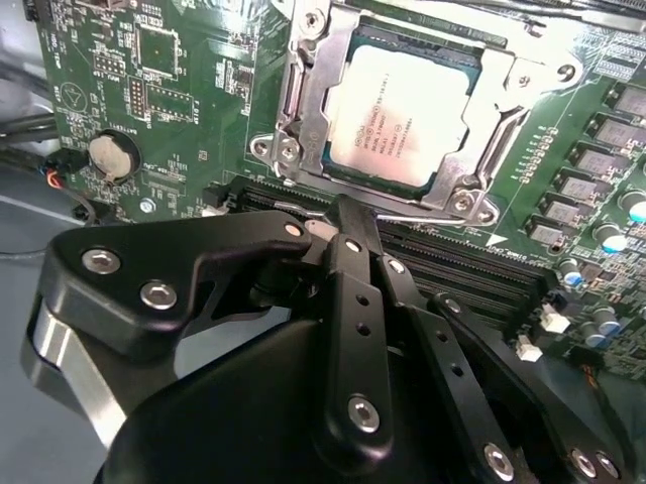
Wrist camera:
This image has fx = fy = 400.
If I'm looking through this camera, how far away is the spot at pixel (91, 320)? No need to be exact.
7 centimeters
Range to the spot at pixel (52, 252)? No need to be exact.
7 centimeters
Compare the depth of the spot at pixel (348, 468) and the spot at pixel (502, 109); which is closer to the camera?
the spot at pixel (348, 468)
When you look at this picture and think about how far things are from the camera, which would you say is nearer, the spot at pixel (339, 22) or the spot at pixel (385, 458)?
the spot at pixel (385, 458)
